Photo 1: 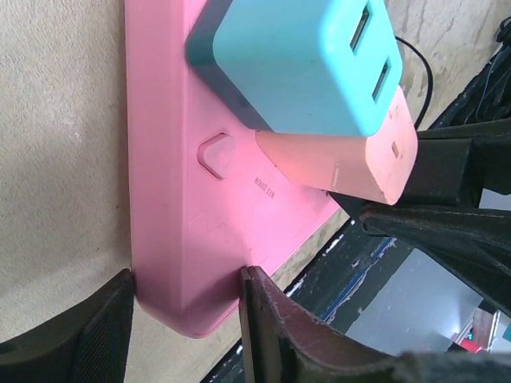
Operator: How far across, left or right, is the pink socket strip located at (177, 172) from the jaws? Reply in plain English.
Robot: 0.003 m left.
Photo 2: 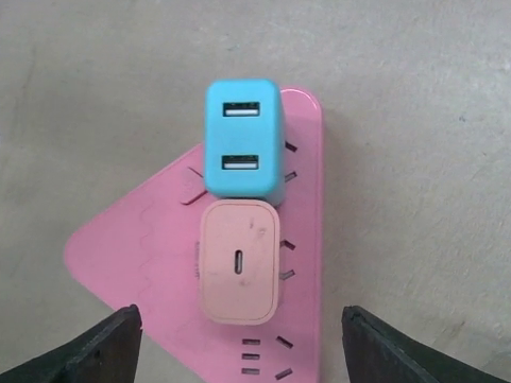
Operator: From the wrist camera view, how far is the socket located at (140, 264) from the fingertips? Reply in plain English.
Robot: Roughly 0.071 m.
